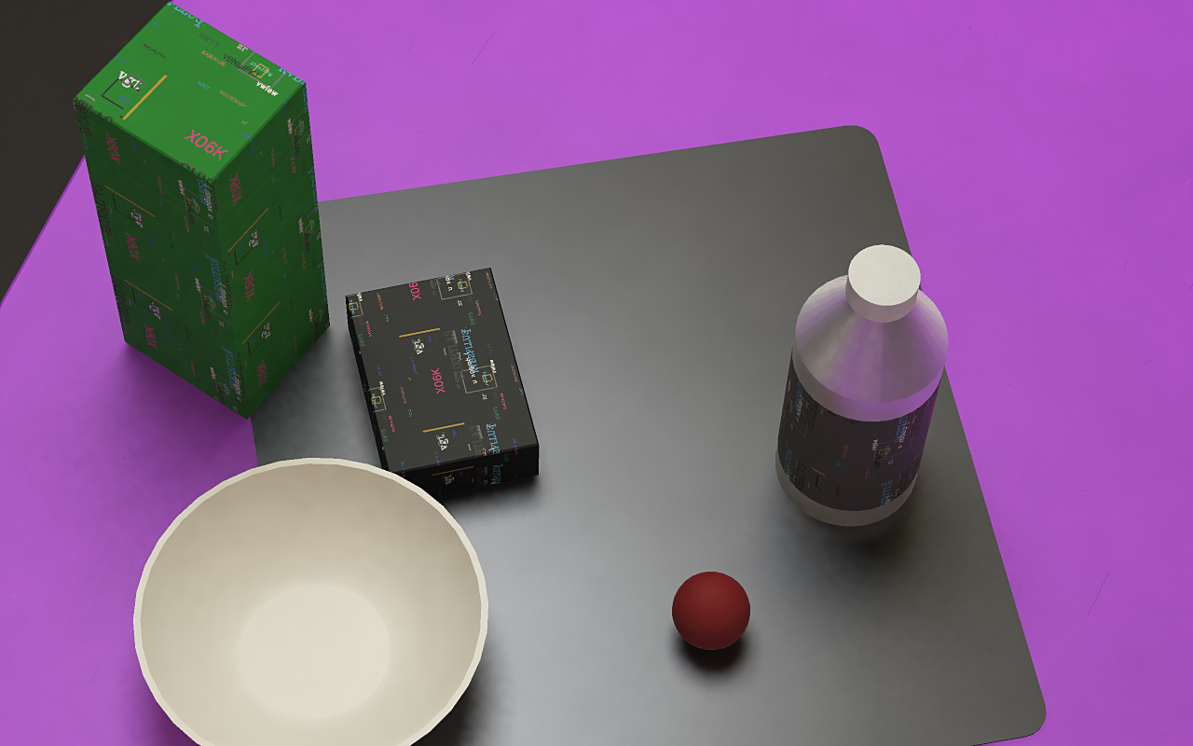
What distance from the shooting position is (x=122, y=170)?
1.227 meters

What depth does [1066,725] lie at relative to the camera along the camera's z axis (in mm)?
1283

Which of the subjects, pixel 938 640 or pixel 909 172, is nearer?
pixel 938 640

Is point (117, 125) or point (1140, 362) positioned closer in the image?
point (117, 125)

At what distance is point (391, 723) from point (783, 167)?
354mm

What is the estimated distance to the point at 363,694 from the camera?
1.276 metres

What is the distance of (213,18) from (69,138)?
1114 millimetres

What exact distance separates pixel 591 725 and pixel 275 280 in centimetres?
24.1

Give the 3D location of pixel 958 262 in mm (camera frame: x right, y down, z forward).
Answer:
(175, -53, 1406)

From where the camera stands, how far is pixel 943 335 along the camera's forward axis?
1.248 m

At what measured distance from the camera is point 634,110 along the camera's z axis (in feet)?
4.750

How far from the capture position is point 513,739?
4.171 ft

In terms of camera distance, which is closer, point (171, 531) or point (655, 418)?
point (171, 531)

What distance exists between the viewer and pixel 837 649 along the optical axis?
1298mm

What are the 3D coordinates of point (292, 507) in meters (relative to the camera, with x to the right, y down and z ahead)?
(-0.136, 0.060, 1.300)

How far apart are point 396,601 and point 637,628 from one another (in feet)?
0.355

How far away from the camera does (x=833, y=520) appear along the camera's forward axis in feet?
4.353
